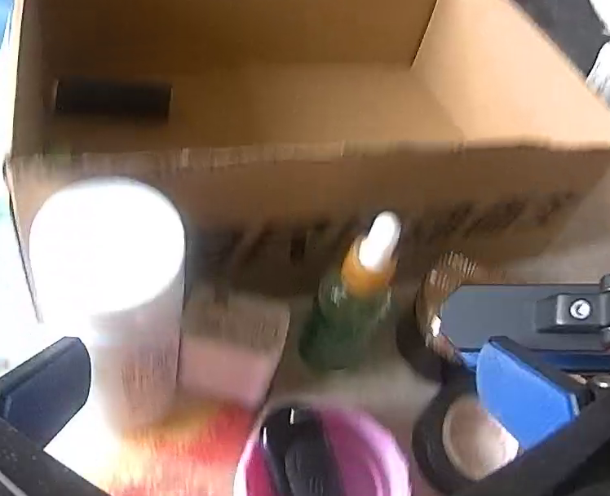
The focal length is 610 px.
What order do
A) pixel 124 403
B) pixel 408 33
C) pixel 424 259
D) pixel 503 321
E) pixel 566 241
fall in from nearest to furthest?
pixel 503 321
pixel 124 403
pixel 424 259
pixel 566 241
pixel 408 33

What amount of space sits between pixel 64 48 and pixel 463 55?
0.30 m

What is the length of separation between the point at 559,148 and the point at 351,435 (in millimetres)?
172

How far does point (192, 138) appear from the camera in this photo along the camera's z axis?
1.294ft

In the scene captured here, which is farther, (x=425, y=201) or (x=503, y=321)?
(x=425, y=201)

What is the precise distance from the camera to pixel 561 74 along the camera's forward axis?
349 millimetres

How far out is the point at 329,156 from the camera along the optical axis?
0.24 metres

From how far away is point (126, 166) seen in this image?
211 mm

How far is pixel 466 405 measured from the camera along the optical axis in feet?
0.99

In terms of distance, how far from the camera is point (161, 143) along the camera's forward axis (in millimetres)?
384

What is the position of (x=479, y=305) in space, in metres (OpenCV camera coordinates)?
(0.051, 0.017, 0.173)

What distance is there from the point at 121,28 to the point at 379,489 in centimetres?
34.2

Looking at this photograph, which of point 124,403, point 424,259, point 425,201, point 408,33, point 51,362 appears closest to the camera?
point 51,362

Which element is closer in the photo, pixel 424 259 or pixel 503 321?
pixel 503 321

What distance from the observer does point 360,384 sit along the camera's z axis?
1.013 ft

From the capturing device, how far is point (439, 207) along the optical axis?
0.30 m

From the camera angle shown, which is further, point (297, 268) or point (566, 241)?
point (566, 241)

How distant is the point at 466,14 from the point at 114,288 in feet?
1.18

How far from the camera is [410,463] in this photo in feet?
0.93

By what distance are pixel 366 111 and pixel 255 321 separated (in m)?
0.25

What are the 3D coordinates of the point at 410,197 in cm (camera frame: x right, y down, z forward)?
(5.0, -2.4, 28.2)

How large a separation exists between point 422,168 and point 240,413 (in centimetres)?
14.3

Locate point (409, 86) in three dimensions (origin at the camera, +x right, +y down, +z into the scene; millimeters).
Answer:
(88, -134, 490)
